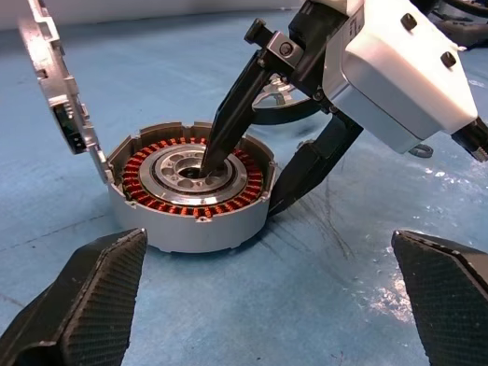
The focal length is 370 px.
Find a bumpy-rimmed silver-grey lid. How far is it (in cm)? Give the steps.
Location: (53, 84)
Edge pixels: (41, 90), (74, 78)
Span in the image = √((74 - 41)² + (90 - 78)²) = 35 px
True span ≈ 1.2 cm
Depth = focal length × true span / span in the image = 370 × 1.2 / 35 = 12.7 cm
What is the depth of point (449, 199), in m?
0.250
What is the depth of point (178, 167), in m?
0.205
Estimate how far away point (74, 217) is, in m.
0.202
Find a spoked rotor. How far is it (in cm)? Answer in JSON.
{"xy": [172, 174], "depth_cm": 19.9}
